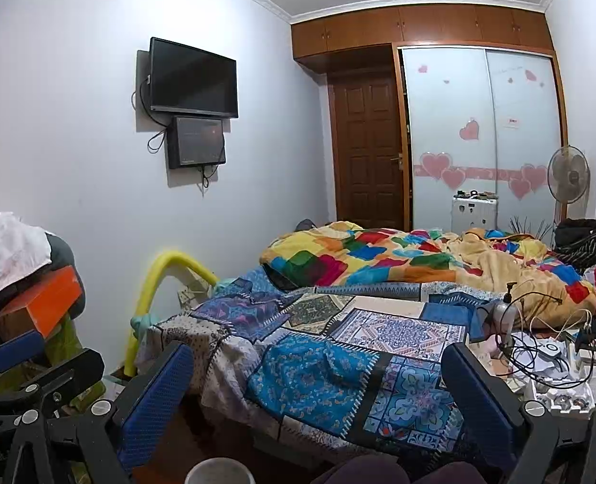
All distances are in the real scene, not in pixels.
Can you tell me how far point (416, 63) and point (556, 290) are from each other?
2168 millimetres

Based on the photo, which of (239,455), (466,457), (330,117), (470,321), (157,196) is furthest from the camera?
(330,117)

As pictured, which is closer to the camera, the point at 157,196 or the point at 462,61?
the point at 157,196

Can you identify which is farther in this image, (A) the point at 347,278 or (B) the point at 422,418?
(A) the point at 347,278

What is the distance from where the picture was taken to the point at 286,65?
2.400 meters

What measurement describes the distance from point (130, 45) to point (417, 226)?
2.464 m

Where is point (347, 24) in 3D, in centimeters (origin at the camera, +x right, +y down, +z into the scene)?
(42.4, -203.6, 216.6)

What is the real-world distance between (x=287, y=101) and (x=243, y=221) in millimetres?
1249

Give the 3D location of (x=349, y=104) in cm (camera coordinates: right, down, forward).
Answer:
(55.1, -153.3, 298.1)

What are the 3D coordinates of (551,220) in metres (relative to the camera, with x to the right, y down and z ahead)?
(2.142, -0.236, 1.813)

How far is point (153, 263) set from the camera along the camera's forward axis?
1.360m

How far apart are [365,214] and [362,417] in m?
2.886

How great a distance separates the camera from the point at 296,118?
265.1cm

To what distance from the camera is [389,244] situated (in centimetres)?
128.6

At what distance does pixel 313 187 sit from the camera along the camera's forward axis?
3.027m

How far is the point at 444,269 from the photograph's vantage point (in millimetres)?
897

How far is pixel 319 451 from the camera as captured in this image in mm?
497

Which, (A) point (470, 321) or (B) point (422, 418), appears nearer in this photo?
(B) point (422, 418)

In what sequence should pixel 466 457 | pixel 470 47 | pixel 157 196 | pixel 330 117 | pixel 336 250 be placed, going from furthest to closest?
pixel 330 117, pixel 470 47, pixel 157 196, pixel 336 250, pixel 466 457

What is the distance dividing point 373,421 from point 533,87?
8.949 ft

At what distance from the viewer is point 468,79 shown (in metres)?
1.881

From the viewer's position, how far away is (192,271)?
159.1cm

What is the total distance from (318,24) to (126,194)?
2.382m
